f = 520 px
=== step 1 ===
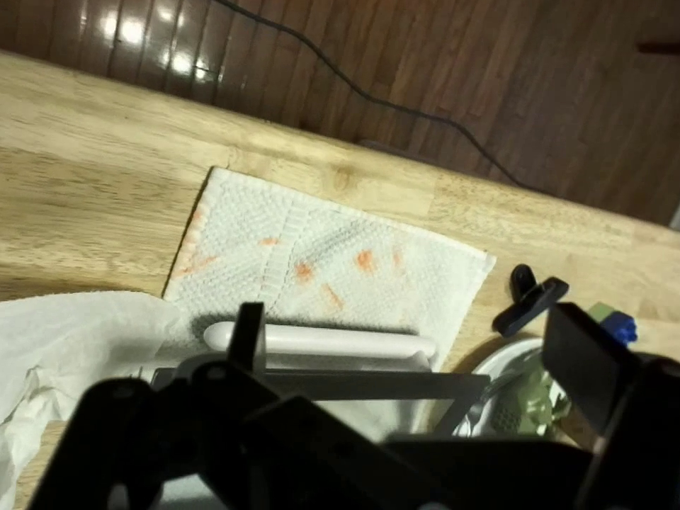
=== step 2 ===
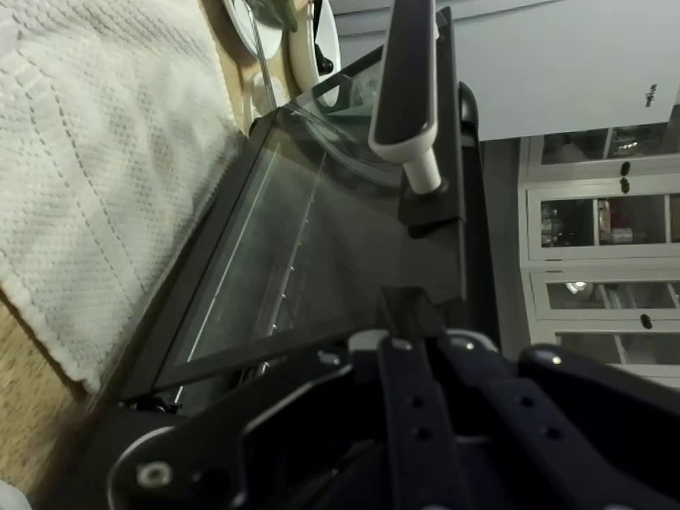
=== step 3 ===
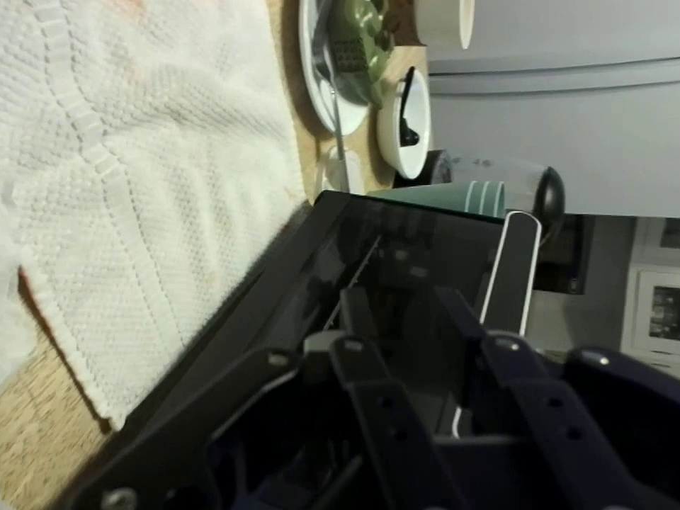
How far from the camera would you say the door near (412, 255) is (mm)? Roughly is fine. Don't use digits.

four hundred one millimetres

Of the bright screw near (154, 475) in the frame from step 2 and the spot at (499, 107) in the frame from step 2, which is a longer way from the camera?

the spot at (499, 107) in the frame from step 2

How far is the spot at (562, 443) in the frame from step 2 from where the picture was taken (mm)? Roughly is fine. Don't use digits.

eighty-seven millimetres

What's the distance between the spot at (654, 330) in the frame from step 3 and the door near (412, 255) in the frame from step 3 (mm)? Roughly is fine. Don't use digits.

one thousand six hundred fifty-seven millimetres

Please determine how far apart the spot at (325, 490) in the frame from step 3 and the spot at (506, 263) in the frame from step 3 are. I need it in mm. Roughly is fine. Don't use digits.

three hundred three millimetres

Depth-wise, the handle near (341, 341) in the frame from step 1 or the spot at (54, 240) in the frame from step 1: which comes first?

the spot at (54, 240) in the frame from step 1

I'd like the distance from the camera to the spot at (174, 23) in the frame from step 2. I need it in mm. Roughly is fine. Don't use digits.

three hundred thirty-four millimetres

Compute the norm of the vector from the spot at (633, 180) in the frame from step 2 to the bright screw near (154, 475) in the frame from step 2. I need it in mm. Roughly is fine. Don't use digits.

two thousand one hundred forty-five millimetres

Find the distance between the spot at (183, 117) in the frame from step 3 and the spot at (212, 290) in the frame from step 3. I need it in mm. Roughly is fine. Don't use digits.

one hundred eighteen millimetres

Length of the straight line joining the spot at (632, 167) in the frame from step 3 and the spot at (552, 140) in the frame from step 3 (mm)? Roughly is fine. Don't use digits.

two hundred seven millimetres

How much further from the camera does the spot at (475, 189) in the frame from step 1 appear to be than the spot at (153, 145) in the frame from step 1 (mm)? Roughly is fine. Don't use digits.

one hundred thirty-two millimetres

